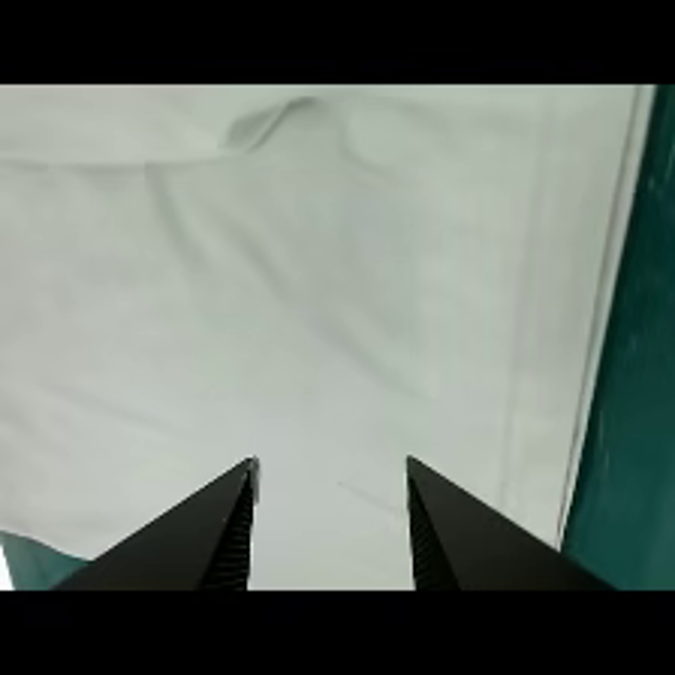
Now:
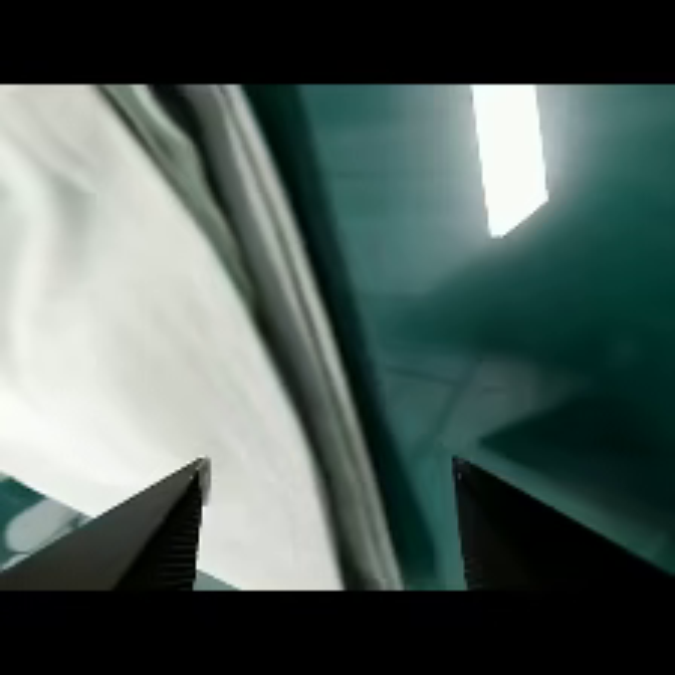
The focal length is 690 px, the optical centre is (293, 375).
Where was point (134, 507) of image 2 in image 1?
on the gripper
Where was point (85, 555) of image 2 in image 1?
on the gripper
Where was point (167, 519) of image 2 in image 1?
on the gripper
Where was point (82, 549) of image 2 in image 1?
on the gripper
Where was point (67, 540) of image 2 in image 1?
on the gripper
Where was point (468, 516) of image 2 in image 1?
on the gripper
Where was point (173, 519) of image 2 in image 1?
on the gripper
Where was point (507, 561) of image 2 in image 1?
on the gripper
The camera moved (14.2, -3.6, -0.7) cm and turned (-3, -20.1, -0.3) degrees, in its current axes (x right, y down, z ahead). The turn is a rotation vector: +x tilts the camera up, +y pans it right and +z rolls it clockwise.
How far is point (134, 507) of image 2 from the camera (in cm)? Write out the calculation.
In image 1: it moves with the camera, so can't triangulate
Depth by eye: about 13.4 cm
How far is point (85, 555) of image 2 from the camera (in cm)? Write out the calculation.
In image 1: it moves with the camera, so can't triangulate
Depth by eye: about 11.3 cm
